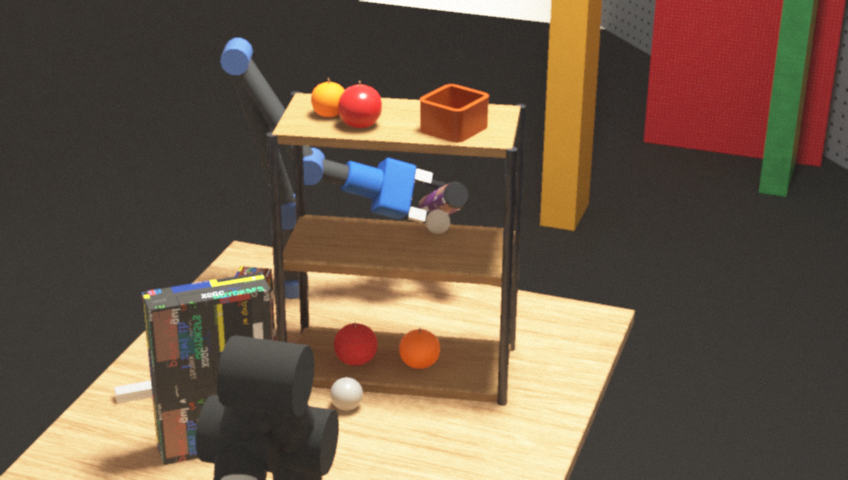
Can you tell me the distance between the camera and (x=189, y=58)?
6422 mm

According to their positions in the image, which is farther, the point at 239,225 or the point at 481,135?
the point at 239,225

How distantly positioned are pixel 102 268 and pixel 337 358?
228.9cm

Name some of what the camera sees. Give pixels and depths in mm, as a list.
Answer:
- box [196,349]: 2257 mm
- can [446,199]: 2675 mm

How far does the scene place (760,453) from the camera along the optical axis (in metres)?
3.81

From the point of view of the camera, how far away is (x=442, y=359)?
8.510ft

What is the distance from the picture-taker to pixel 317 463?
202.4 centimetres

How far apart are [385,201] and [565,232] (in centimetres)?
234.1

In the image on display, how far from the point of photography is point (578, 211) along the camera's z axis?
4.96 metres

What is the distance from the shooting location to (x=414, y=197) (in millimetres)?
5177

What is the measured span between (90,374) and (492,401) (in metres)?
1.97

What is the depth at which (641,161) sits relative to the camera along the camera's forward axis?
5464 mm

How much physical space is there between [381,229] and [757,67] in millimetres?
3160

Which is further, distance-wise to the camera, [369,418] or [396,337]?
[396,337]

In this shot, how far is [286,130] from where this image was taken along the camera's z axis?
233.1 centimetres

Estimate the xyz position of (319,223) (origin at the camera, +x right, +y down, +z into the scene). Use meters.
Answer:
(-0.188, -0.030, 2.554)

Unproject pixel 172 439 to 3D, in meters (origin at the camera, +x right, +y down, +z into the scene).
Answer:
(-0.410, 0.325, 2.317)
